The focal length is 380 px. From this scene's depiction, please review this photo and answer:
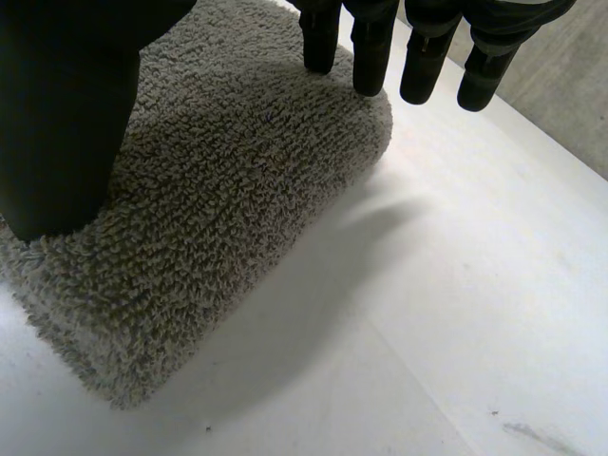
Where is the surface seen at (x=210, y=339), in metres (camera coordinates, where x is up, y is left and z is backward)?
(-0.038, 0.030, -0.124)

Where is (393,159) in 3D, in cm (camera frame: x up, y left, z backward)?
(4.7, -6.6, -26.7)

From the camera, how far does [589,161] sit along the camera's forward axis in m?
0.526

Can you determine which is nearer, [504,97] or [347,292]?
[347,292]

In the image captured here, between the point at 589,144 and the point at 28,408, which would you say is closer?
the point at 28,408

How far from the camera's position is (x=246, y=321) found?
0.438 feet

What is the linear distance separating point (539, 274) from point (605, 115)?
408 millimetres

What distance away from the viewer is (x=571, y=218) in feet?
1.114

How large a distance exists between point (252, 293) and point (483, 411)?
105mm

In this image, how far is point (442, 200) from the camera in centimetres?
25.5

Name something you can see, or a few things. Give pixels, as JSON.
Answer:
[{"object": "towel", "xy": [219, 190]}]

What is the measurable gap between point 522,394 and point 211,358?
139mm

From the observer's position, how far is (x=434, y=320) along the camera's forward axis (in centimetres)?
17.4

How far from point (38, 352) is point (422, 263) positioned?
16.8 cm

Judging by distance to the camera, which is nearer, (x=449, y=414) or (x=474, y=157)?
(x=449, y=414)

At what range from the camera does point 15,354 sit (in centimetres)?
10.1

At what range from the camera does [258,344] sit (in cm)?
13.0

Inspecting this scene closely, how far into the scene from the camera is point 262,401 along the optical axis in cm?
11.7
